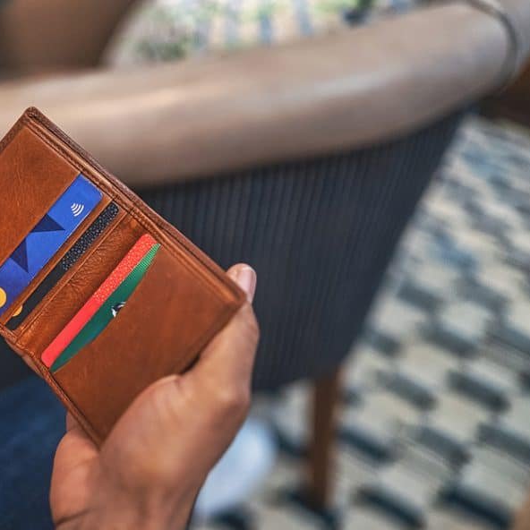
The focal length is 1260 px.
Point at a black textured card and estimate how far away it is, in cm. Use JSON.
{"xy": [65, 263], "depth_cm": 64.5}
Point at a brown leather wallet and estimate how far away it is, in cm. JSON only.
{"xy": [150, 306], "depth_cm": 63.3}
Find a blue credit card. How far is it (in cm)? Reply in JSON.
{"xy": [38, 247], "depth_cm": 64.4}
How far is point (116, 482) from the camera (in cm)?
60.2
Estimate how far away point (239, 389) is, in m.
0.593
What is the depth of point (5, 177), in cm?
64.1
